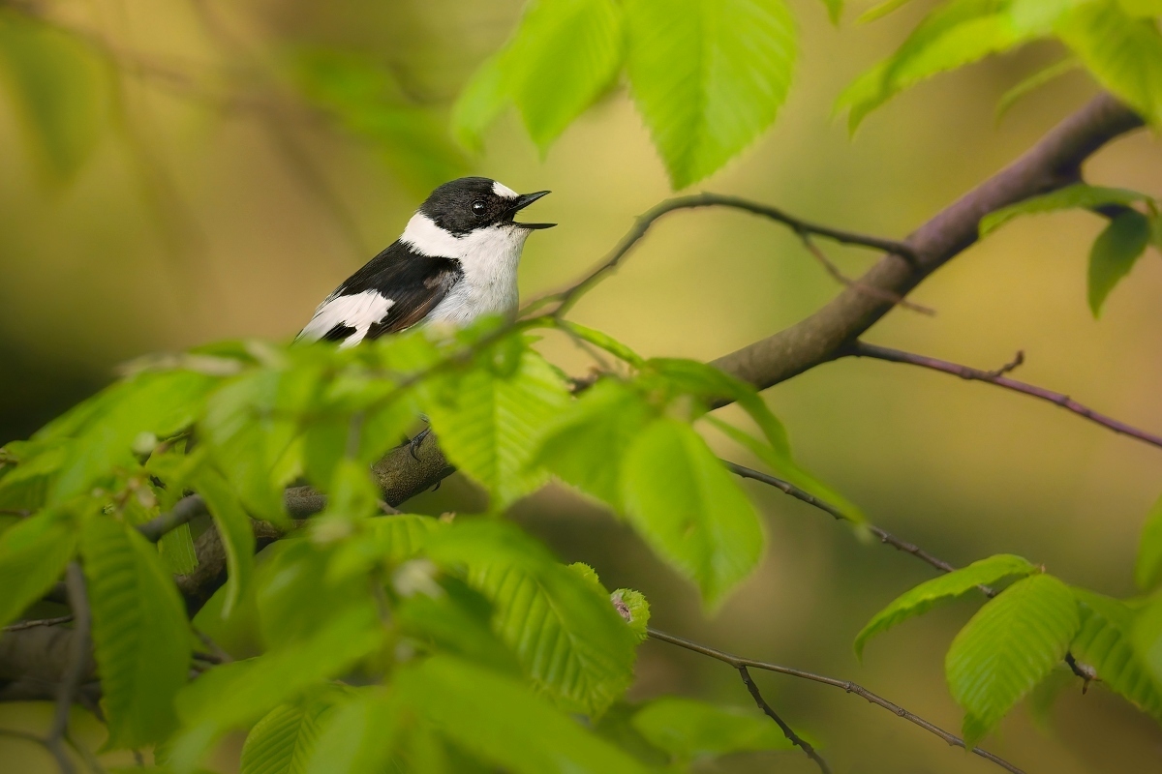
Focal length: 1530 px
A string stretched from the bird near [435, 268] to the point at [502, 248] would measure 2.7 cm.
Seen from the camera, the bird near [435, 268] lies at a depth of 48.0 cm.
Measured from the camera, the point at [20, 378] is 50.9 cm away.
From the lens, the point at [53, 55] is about 33.1 cm away.
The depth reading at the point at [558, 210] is 56.8 cm.
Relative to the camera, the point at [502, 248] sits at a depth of 49.7 cm.
